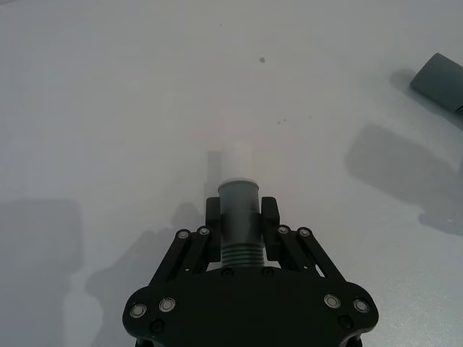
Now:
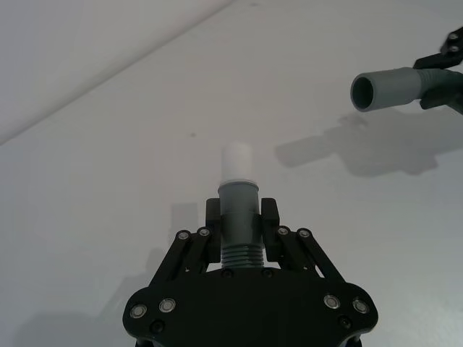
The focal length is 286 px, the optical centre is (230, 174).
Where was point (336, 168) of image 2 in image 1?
[448, 157]
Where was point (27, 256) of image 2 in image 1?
[31, 148]
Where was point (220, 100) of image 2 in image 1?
[311, 30]
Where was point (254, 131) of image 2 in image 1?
[349, 80]
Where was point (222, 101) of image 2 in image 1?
[314, 31]
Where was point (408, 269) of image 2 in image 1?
out of view
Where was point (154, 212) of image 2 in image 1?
[200, 143]
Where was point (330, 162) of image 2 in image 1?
[442, 148]
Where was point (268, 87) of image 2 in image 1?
[377, 31]
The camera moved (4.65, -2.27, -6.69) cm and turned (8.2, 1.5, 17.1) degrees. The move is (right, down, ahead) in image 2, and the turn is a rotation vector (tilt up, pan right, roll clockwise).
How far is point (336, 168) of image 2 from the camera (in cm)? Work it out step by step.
Same point in image 1: (448, 157)
Lens distortion: small
Corrected for the turn = (448, 157) rotated by (-8.2, -1.5, -17.1) degrees = (425, 137)
Disparity in x = 425 − 336 = 89 px
Pixels from centre = 425 − 230 = 195 px
Depth = (focal length × move right − pixels from centre × move ahead) / disparity = (286 × 4.65 − 195 × (-6.69)) / 89 = (1329.9 − (-1304.55)) / 89 = 2634.45 / 89 = 29.6 cm
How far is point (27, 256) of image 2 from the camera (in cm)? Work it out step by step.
Same point in image 1: (31, 148)
Lens distortion: small
Corrected for the turn = (31, 148) rotated by (-8.2, -1.5, -17.1) degrees = (25, 251)
Disparity in y = 251 − 256 = -5 px, too small to triangulate
Depth by eye ≈ 27.6 cm
